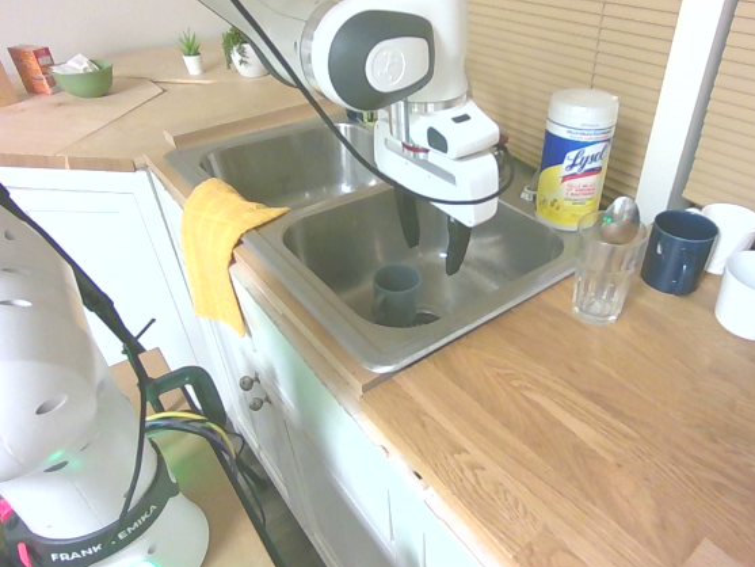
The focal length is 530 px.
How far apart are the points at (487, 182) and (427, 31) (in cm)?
15.7
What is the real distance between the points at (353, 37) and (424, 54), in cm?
7.2
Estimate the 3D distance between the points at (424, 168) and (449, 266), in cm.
12.4
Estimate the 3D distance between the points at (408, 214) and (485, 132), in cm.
18.8
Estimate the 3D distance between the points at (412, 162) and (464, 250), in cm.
12.2
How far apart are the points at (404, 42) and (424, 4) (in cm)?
4.9
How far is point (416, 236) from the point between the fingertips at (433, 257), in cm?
4.2
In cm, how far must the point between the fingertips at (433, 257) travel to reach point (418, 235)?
4.2
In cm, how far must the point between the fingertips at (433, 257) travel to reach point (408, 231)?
4.8
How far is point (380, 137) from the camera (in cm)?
66.1
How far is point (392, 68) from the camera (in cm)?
46.6
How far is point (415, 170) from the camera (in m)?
0.623
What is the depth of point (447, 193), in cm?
58.6
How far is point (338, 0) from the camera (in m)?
0.464
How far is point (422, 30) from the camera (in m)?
0.469
